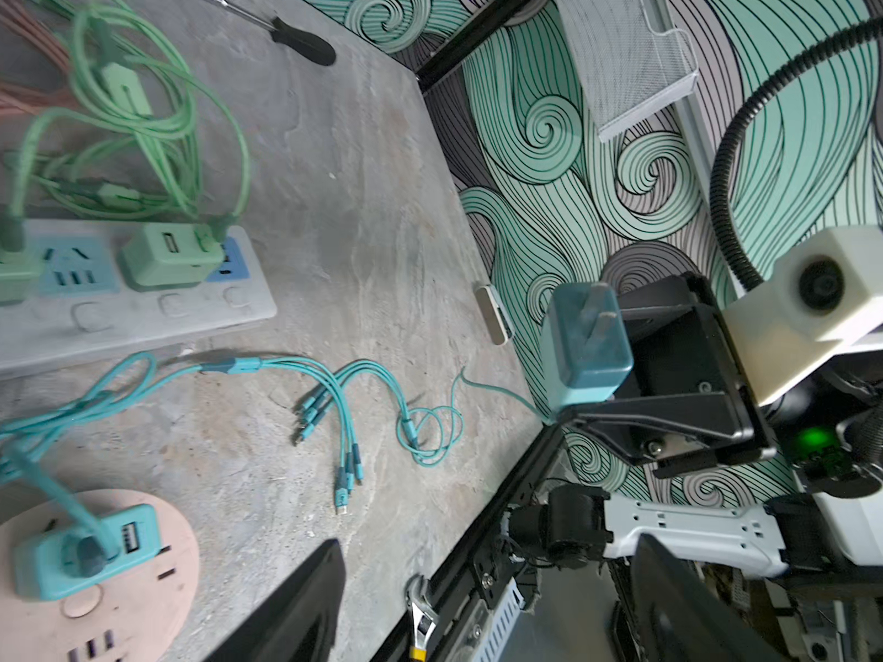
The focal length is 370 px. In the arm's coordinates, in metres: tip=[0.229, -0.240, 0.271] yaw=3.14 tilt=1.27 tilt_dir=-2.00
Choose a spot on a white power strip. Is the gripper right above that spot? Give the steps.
White power strip: pixel (84, 320)
Going straight down, the gripper lands at: (150, 589)
Gap right in the picture ≈ -0.085 m
Gap up in the picture ≈ 0.123 m
Picture right, in the arm's axes = (cos(yaw), sin(yaw)) = (cos(3.14), sin(3.14)) = (-1.000, 0.002)
Picture up, in the arm's axes = (-sin(yaw), cos(yaw)) = (-0.002, -1.000)
Move = gap right · picture right + gap up · picture up = -0.085 · (-1.000, 0.002) + 0.123 · (-0.002, -1.000) = (0.085, -0.123) m
New position = tip + move = (0.229, -0.240) + (0.085, -0.123) = (0.314, -0.363) m
Distance to move = √(0.085² + (-0.123)²) = 0.150 m
Lined up (within 0.02 m)? 0.150 ≥ 0.02, so no
